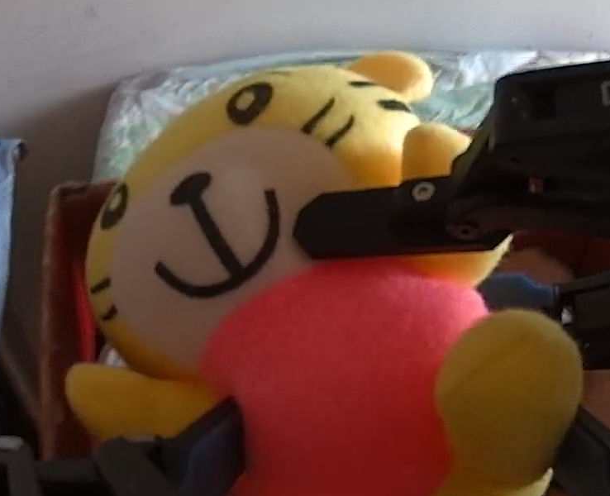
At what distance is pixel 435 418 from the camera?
0.413 ft

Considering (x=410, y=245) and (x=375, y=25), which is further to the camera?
(x=375, y=25)

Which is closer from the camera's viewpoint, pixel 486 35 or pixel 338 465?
pixel 338 465

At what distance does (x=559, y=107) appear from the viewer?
0.104 meters

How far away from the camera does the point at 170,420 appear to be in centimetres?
15.0

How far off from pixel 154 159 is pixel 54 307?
0.200 ft

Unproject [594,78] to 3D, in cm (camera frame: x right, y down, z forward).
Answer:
(5.2, -3.2, 10.1)

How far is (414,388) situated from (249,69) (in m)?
0.518

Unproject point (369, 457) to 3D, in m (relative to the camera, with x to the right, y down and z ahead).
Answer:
(0.013, 0.045, 0.128)

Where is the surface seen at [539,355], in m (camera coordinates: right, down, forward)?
(0.042, 0.019, 0.104)

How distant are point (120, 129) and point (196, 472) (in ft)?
1.530

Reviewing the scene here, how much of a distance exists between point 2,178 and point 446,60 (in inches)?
17.93

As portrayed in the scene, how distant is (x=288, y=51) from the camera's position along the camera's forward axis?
2.053ft

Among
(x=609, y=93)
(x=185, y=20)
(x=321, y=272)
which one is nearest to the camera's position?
(x=609, y=93)

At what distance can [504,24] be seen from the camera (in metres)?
0.654

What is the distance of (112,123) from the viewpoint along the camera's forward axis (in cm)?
53.2

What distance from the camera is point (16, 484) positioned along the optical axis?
77 mm

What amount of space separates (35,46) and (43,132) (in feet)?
0.317

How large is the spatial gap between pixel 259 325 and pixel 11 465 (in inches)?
2.94

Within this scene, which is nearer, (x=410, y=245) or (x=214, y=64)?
(x=410, y=245)

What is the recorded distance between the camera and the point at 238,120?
168 mm

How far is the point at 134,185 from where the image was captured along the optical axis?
6.91 inches

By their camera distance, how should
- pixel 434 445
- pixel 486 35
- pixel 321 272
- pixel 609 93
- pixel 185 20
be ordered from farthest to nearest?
pixel 486 35 > pixel 185 20 > pixel 321 272 > pixel 434 445 > pixel 609 93
